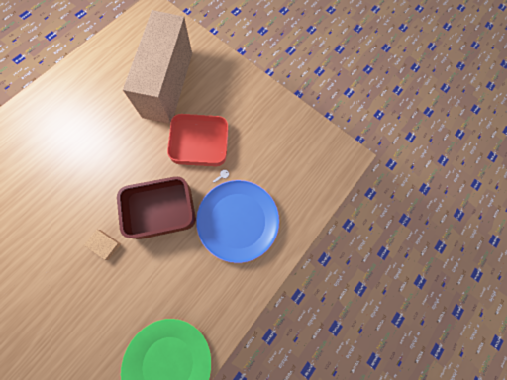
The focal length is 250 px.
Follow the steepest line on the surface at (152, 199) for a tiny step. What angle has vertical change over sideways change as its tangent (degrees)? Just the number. 0
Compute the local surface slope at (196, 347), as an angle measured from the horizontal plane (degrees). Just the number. 15
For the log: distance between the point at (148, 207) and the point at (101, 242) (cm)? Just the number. 14
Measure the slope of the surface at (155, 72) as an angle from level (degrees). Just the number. 0
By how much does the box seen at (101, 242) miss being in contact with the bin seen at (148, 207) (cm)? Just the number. 3
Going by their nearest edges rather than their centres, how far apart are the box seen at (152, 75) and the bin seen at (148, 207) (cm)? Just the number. 18
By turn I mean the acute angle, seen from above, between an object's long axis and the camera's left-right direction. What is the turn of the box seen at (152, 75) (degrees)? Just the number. 80
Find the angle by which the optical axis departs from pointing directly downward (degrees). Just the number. 15
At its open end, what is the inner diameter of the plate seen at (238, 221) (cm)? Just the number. 22
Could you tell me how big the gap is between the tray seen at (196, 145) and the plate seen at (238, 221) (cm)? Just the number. 6
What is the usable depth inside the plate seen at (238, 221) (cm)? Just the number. 2
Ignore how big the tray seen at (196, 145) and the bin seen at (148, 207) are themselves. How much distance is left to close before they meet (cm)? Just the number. 5
